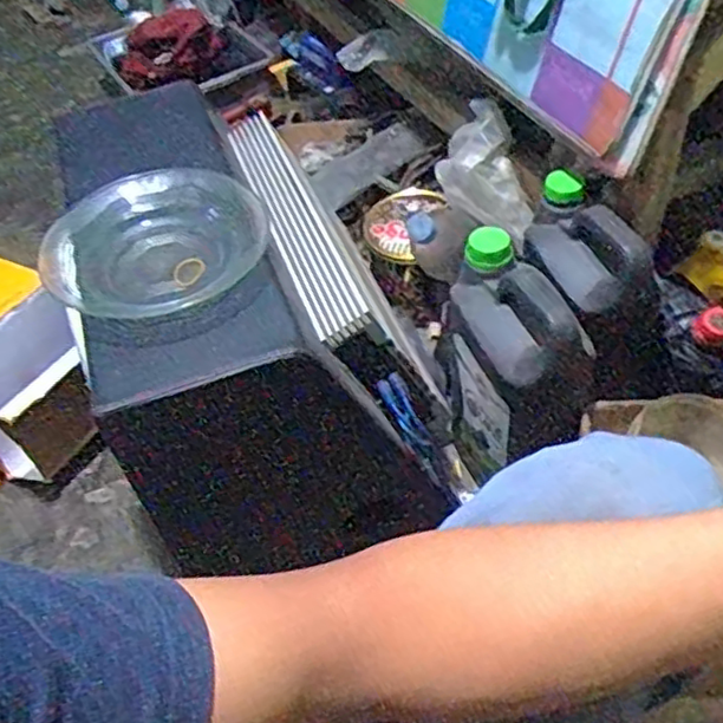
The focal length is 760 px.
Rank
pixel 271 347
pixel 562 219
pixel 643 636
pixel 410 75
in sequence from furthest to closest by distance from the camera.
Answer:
pixel 410 75, pixel 562 219, pixel 271 347, pixel 643 636

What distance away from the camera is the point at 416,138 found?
4.427 feet

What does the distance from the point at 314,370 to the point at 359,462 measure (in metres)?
0.130

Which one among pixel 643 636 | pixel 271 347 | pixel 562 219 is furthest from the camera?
pixel 562 219

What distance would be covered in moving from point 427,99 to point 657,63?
0.681 meters

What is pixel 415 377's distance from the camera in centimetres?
82.9

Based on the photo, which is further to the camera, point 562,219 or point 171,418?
point 562,219

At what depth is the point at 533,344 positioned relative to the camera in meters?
0.820

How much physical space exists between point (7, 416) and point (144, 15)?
115.9cm

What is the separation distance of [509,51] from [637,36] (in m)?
0.217

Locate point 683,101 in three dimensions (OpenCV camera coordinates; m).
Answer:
(0.335, -0.271, 0.794)

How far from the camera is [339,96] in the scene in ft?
4.738

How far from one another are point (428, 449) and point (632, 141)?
1.283 feet

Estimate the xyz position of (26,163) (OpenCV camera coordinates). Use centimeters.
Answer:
(-58.3, -34.4, 132.6)

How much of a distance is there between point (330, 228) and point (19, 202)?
0.646 meters

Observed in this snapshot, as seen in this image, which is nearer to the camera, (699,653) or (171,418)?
(699,653)

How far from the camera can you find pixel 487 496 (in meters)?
0.460

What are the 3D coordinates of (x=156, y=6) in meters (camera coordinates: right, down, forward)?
(-0.464, -0.804, 1.725)

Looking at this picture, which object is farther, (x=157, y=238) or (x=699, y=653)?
(x=157, y=238)

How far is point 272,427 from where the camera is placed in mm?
718

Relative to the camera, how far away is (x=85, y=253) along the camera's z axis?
787mm

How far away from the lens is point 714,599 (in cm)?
32.9

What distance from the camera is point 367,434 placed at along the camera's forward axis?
0.755m
